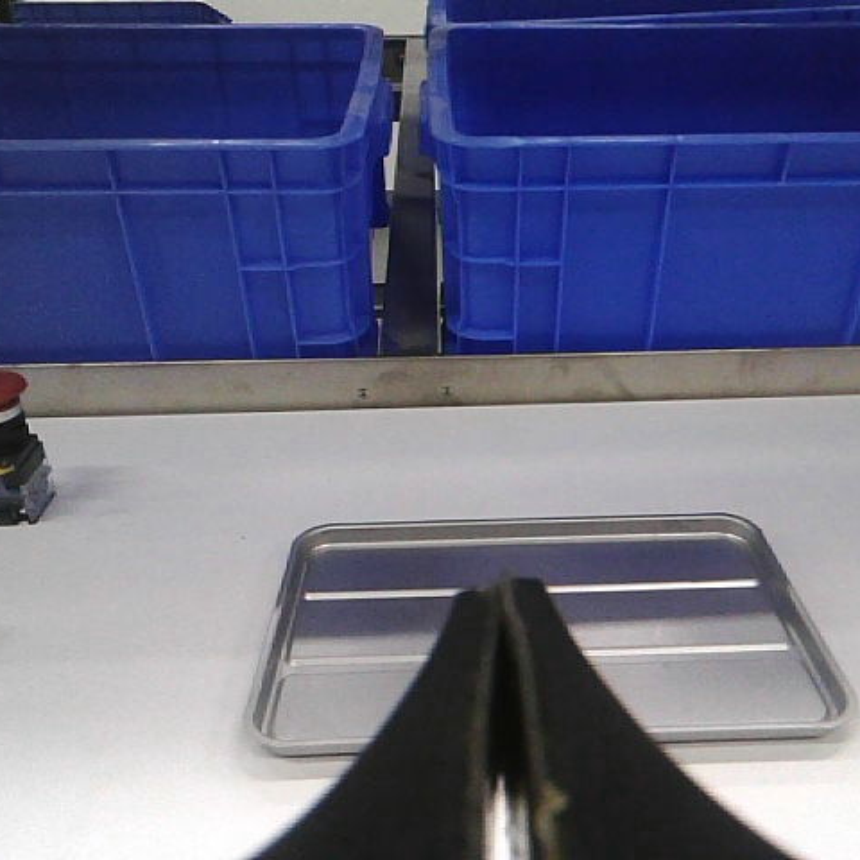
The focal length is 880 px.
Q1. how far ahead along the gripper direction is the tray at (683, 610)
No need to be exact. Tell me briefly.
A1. Close to 25 cm.

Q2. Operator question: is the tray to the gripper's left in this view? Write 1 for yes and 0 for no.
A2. 0

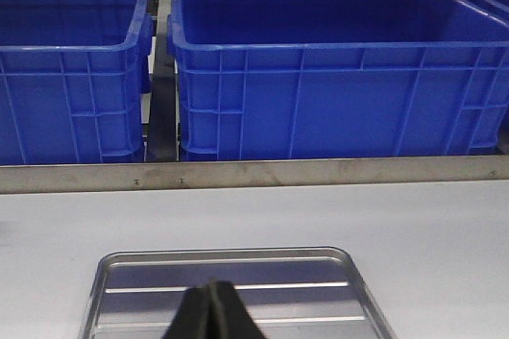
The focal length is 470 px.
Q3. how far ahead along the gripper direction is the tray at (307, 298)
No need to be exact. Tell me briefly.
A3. Close to 25 cm.

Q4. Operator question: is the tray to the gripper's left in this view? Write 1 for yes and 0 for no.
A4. 0

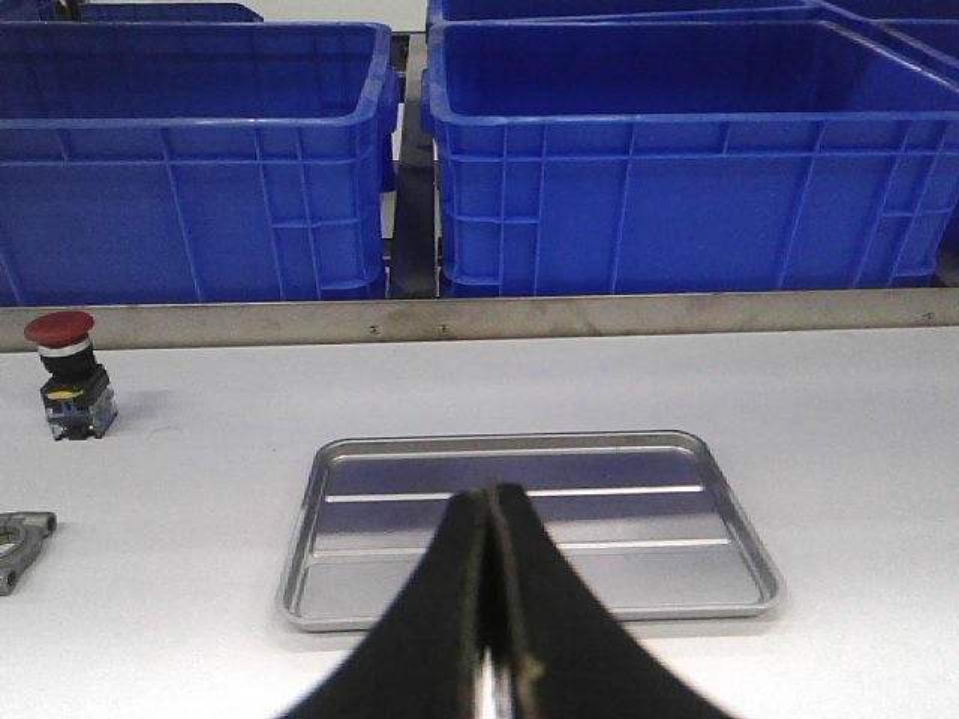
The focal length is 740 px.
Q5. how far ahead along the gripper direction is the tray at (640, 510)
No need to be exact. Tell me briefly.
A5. Close to 25 cm.

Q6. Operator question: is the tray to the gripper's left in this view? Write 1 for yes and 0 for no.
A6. 0

